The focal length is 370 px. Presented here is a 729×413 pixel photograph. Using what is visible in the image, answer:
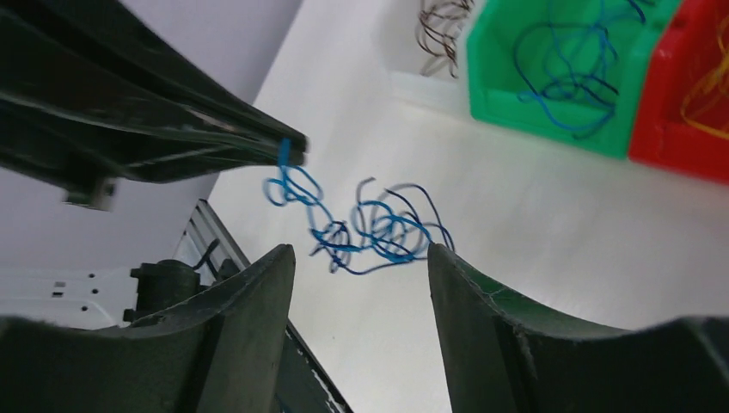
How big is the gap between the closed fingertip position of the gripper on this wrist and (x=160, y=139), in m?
0.100

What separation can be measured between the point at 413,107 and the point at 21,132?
33.9 cm

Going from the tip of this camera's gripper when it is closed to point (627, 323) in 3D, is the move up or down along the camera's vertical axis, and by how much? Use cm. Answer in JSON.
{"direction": "down", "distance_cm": 5.4}

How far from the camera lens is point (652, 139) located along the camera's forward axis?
207mm

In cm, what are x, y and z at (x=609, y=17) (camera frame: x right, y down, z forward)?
(18.8, -14.5, 28.0)

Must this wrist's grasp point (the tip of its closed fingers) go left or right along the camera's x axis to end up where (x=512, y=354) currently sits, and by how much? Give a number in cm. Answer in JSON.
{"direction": "right", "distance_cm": 2.8}

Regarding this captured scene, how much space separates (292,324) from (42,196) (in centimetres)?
48.7

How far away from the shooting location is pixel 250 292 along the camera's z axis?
0.308 feet

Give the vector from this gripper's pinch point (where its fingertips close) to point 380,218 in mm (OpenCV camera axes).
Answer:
(20, -5, 242)

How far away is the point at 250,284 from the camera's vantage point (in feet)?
0.323

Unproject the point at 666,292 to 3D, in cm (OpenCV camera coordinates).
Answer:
(18.0, 5.0, 21.8)

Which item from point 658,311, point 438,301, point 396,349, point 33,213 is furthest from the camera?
point 33,213

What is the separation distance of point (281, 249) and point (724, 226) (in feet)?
0.807

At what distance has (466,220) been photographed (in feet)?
1.057

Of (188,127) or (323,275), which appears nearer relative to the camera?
(188,127)

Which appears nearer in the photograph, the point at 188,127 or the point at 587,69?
the point at 188,127

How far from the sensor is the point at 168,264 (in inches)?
17.16

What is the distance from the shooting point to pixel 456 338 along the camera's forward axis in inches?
4.11

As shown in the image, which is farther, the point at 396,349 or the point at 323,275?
the point at 323,275

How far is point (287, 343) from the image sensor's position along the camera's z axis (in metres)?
0.438

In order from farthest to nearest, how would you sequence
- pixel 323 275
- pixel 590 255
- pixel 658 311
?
pixel 323 275 → pixel 590 255 → pixel 658 311

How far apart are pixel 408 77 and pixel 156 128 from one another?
0.269 metres

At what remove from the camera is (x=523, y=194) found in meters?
0.293

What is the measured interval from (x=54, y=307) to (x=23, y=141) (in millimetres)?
324

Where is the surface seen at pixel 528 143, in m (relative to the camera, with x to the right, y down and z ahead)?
(0.135, -0.053, 0.302)

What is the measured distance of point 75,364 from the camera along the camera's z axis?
42mm

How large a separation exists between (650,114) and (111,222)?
30.64 inches
